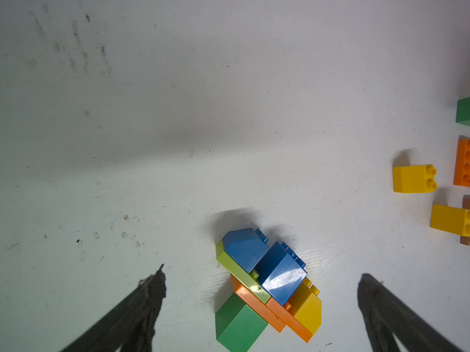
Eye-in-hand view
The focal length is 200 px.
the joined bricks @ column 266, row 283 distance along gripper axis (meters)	0.06
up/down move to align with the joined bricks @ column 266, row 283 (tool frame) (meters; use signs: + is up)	-0.08
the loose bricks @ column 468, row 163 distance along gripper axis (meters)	0.20
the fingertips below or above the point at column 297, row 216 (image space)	below
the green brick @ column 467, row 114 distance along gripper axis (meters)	0.22
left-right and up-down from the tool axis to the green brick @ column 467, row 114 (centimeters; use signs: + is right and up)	+29, +3
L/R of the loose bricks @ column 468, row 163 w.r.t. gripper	right
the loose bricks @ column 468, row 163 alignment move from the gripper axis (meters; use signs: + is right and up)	+0.30, -0.03
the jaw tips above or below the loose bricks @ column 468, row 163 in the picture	below
